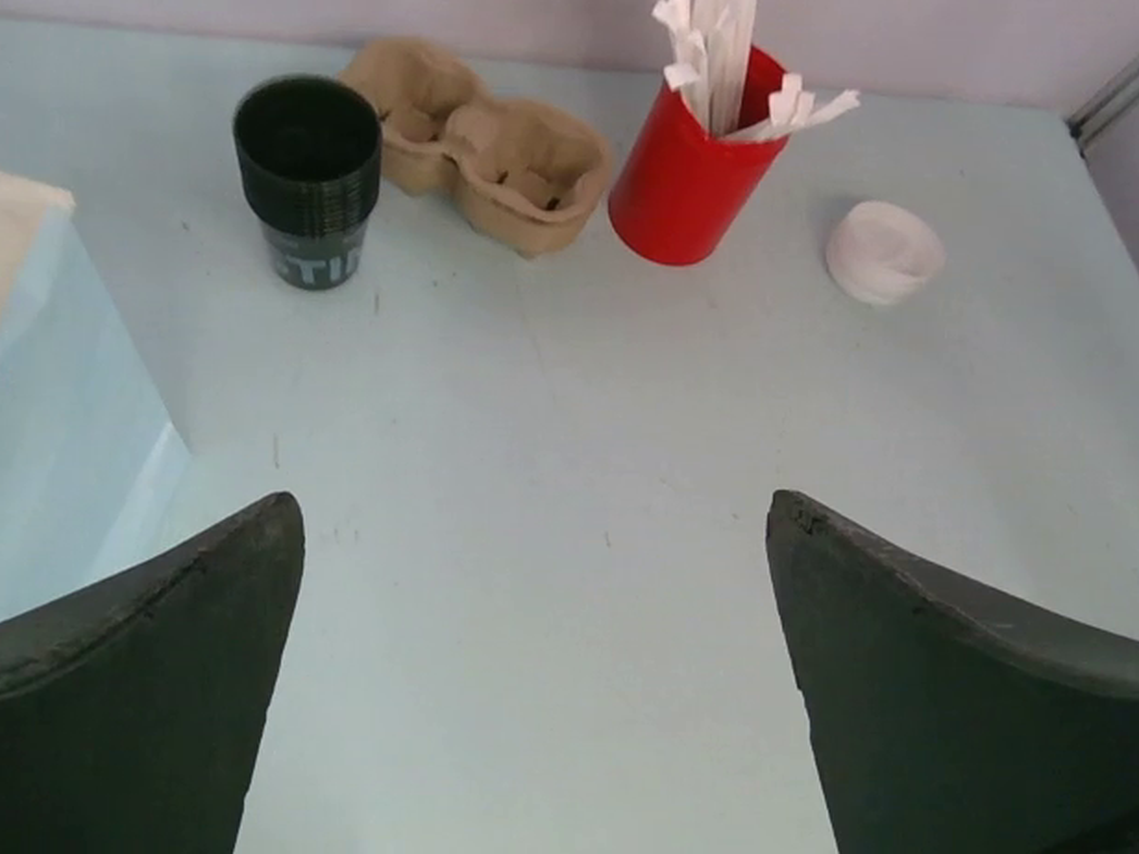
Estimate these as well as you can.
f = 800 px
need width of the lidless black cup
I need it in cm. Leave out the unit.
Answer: 9
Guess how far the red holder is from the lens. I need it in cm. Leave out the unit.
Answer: 59
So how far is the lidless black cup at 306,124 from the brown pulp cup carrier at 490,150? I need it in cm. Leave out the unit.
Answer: 14
